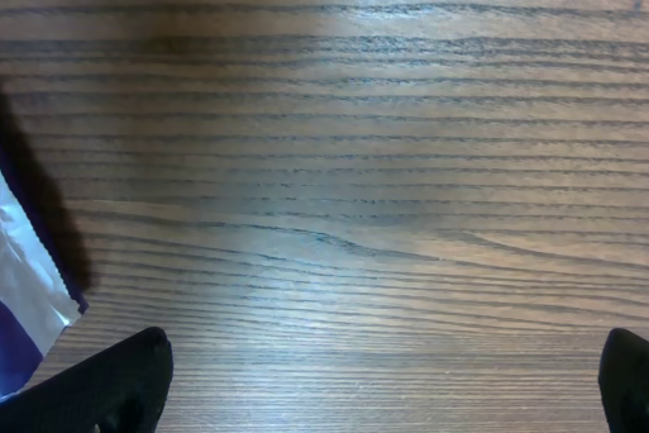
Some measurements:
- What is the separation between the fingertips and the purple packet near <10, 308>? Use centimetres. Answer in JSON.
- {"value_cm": 11.3}
